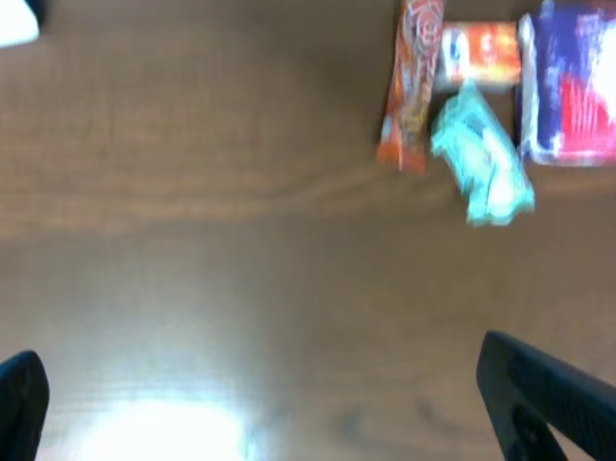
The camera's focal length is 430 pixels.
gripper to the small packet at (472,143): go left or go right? Right
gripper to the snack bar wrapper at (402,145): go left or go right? Right
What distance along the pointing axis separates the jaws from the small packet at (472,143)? Around 11.6in
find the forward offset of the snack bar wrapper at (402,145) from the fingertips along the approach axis Around 12.1in
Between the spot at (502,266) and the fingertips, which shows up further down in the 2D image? The fingertips
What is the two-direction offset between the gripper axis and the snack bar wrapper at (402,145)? 5.3in to the right / 1.1in down
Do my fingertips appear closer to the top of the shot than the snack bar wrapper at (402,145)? No
